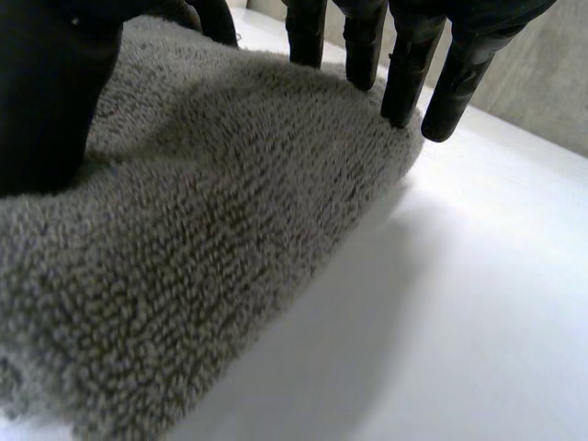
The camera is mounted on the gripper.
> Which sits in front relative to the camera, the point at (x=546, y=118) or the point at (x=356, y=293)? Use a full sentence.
Comparing the point at (x=546, y=118) and the point at (x=356, y=293), the smaller distance from the camera belongs to the point at (x=356, y=293).
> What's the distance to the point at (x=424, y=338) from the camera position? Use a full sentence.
From the lens, the point at (x=424, y=338) is about 174 millimetres away.
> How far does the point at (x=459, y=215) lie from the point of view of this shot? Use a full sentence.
The point at (x=459, y=215) is at a depth of 261 millimetres.
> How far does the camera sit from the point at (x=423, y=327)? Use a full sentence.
The point at (x=423, y=327) has a depth from the camera of 178 millimetres.
